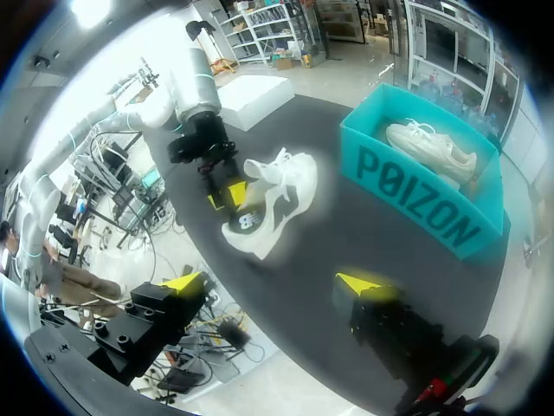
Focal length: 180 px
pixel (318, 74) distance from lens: 91.5 inches.
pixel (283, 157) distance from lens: 15.9 inches.
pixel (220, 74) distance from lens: 152.8 inches.
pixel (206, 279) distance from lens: 44.0 inches.
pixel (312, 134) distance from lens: 21.3 inches.
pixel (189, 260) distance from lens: 54.6 inches.
